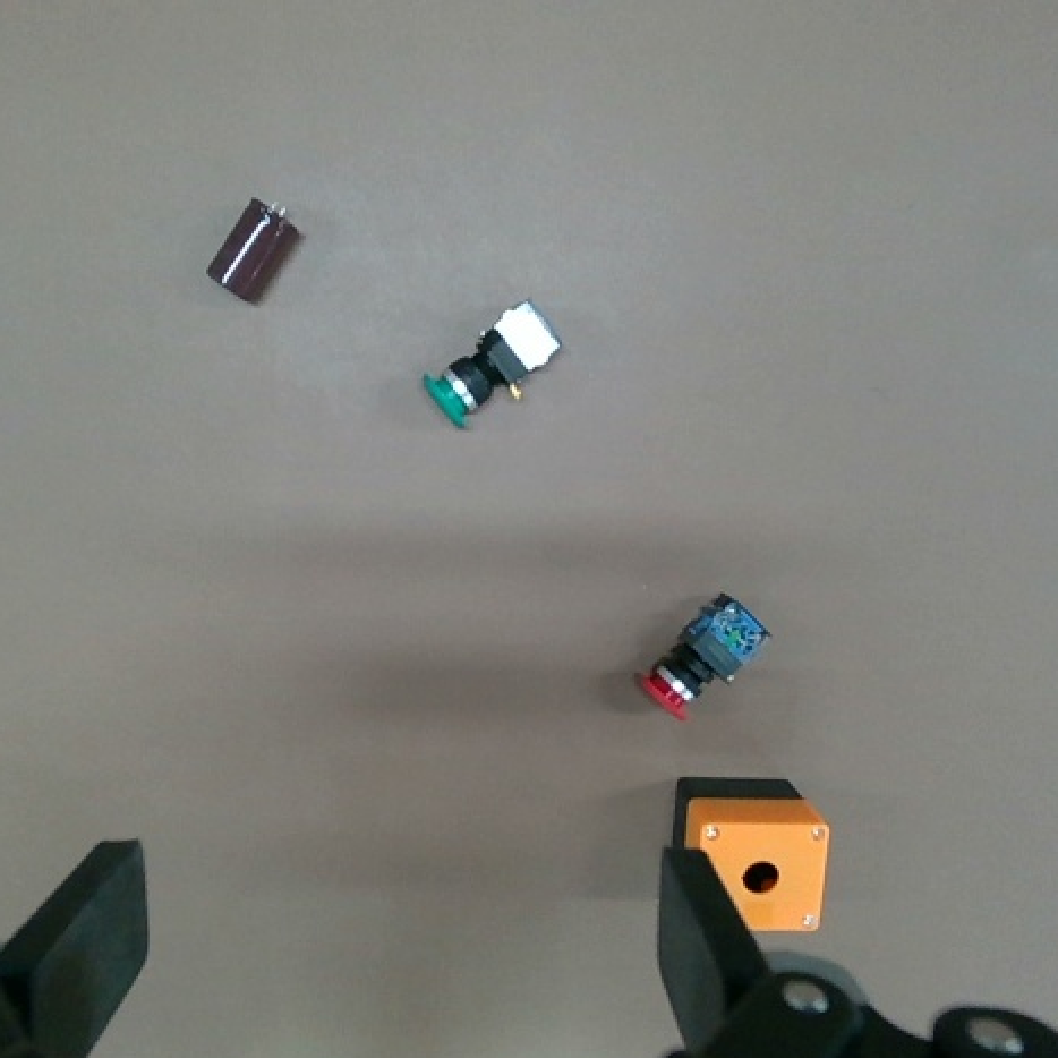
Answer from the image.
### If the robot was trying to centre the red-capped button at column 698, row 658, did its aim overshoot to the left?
Yes.

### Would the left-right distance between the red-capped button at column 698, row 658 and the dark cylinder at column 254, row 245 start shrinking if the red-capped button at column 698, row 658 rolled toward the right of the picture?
No.

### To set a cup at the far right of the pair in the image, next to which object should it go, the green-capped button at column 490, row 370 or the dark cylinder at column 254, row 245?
The green-capped button.

